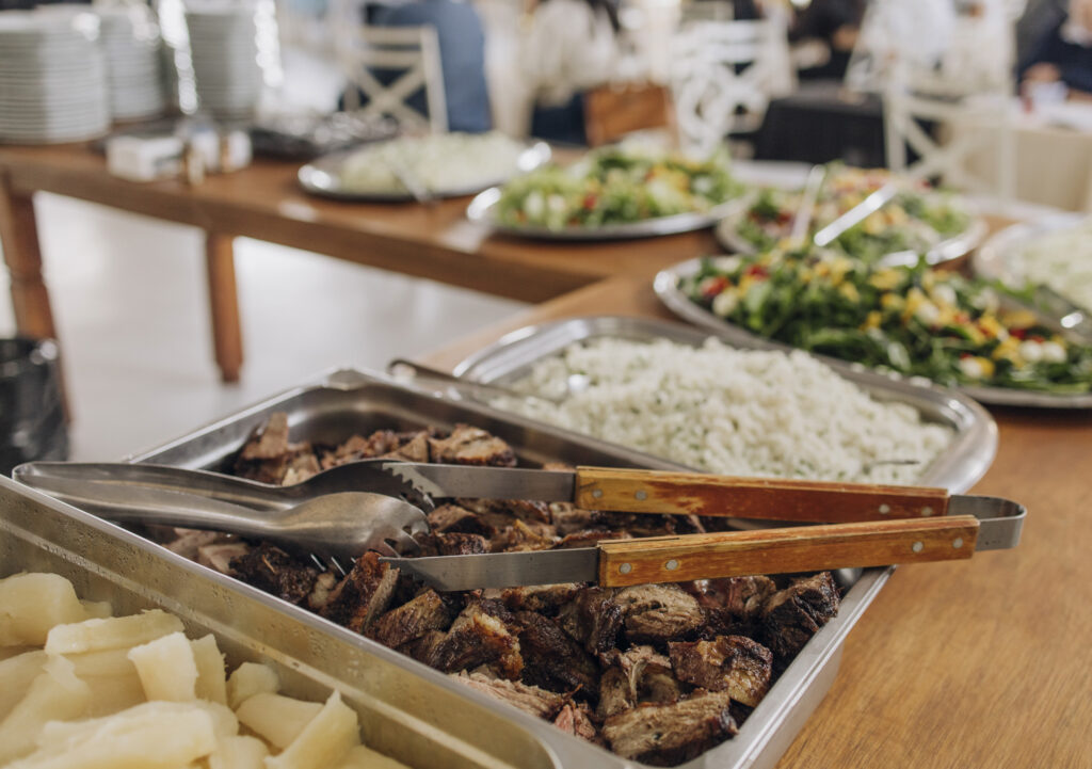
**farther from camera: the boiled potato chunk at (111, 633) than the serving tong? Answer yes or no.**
no

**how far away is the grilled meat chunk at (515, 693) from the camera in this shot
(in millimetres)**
approximately 548 millimetres

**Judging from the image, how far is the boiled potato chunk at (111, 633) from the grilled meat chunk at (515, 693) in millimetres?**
approximately 149 millimetres

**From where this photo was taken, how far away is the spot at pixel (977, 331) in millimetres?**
approximately 902 millimetres

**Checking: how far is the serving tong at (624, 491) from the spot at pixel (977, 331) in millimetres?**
approximately 368 millimetres

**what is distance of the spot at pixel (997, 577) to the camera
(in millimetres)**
approximately 687 millimetres

